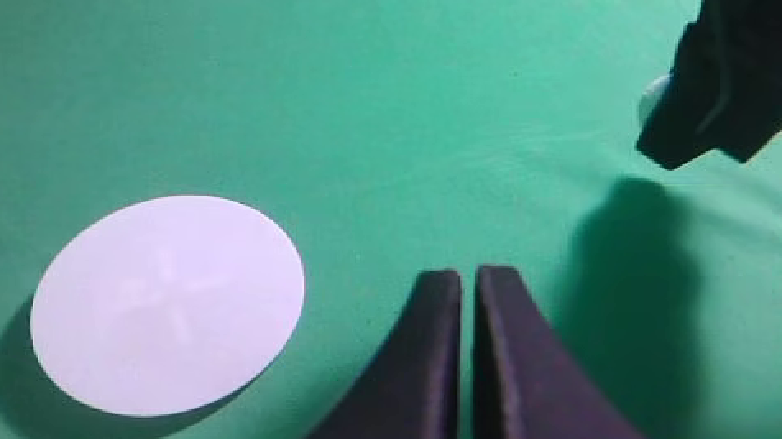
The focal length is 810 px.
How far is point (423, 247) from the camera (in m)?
0.399
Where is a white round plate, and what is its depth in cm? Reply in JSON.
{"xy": [166, 303], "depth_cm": 37.2}
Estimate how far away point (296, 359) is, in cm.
35.6
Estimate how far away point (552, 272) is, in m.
0.384
